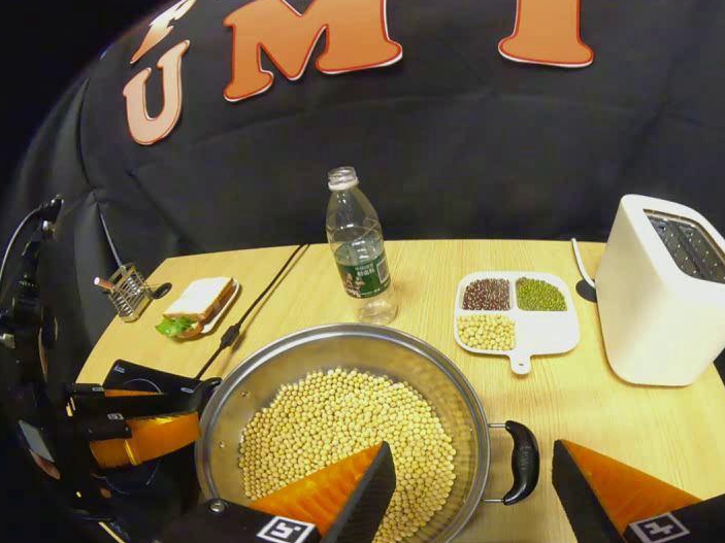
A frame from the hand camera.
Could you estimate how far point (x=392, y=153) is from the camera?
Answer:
0.633 m.
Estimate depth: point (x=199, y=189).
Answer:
0.775 m.
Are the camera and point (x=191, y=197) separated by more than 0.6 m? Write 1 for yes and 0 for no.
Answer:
1
